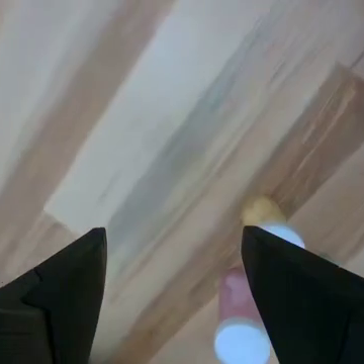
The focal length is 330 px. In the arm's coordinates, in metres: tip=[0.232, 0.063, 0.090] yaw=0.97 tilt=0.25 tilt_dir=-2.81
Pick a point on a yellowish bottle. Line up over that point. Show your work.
Yellowish bottle: pixel (261, 211)
Spot straight below the gripper: (193, 184)
Offset right in the image ≈ 0.041 m
Offset up in the image ≈ -0.013 m
Image right, in the arm's axes = (cos(yaw), sin(yaw)) = (cos(0.97), sin(0.97)) = (0.565, 0.825)
Image up, in the arm's axes = (-sin(yaw), cos(yaw)) = (-0.825, 0.565)
Move = offset right * image right + offset up * image up = 0.041 * (0.565, 0.825) + (-0.013) * (-0.825, 0.565) = (0.034, 0.026) m
Goal = tip + move = (0.232, 0.063) + (0.034, 0.026) = (0.266, 0.089) m
Length of the move = sqrt(0.034^2 + 0.026^2) = 0.043 m
Lined up already (within 0.02 m)? 0.043 >= 0.02, so no
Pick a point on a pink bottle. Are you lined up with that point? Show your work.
Pink bottle: pixel (237, 316)
Spot straight below the gripper: (193, 184)
Offset right in the image ≈ 0.027 m
Offset up in the image ≈ -0.058 m
Image right, in the arm's axes = (cos(yaw), sin(yaw)) = (cos(0.97), sin(0.97)) = (0.565, 0.825)
Image up, in the arm's axes = (-sin(yaw), cos(yaw)) = (-0.825, 0.565)
Move = offset right * image right + offset up * image up = 0.027 * (0.565, 0.825) + (-0.058) * (-0.825, 0.565) = (0.063, -0.010) m
Goal = tip + move = (0.232, 0.063) + (0.063, -0.010) = (0.295, 0.053) m
Length of the move = sqrt(0.063^2 + (-0.010)^2) = 0.064 m
Lined up (within 0.02 m)? 0.064 >= 0.02, so no
